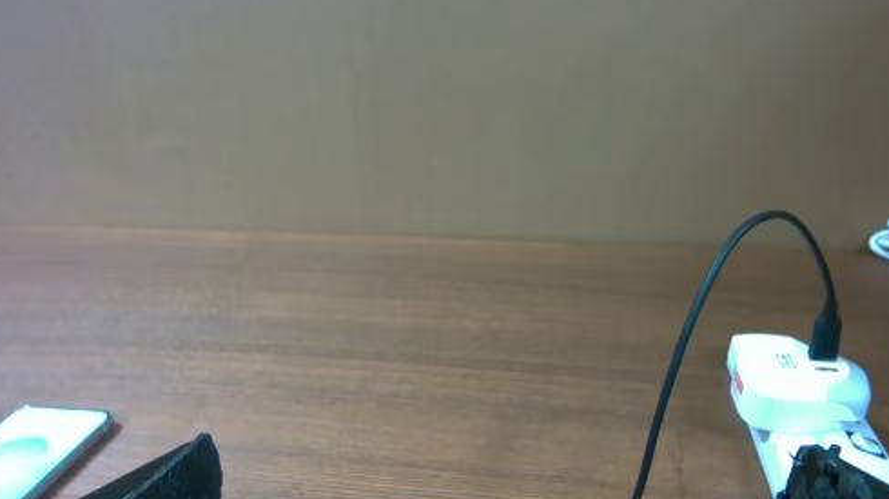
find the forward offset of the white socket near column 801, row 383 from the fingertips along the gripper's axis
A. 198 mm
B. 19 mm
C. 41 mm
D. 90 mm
A
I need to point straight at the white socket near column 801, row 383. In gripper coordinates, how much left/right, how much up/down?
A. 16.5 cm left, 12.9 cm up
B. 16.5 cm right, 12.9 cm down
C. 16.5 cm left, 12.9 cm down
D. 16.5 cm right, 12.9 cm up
B
